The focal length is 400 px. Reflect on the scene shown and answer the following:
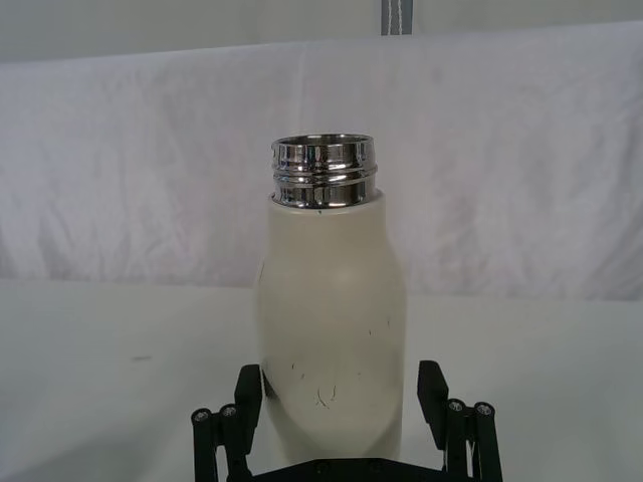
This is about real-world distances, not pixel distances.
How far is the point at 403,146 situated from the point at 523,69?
160 mm

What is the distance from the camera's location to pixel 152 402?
34.1cm

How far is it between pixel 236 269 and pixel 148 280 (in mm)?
158

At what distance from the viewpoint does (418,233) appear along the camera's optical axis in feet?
1.771

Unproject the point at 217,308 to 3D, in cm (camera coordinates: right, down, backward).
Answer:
(-13.4, 7.6, -49.1)

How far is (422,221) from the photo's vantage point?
533 millimetres

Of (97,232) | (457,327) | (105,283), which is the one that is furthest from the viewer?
(97,232)

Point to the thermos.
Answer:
[330, 321]

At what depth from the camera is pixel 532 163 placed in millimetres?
488

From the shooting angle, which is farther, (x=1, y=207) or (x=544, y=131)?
(x=1, y=207)

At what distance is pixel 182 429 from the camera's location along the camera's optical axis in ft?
1.024

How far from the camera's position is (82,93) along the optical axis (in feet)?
1.813

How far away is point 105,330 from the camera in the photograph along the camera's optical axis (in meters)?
0.454

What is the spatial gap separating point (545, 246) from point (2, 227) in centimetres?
84.1

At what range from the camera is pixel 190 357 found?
400mm

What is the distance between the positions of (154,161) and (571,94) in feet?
1.796

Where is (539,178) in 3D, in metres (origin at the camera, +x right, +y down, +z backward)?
(0.268, -0.087, -0.493)

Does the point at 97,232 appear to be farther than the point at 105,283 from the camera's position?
Yes
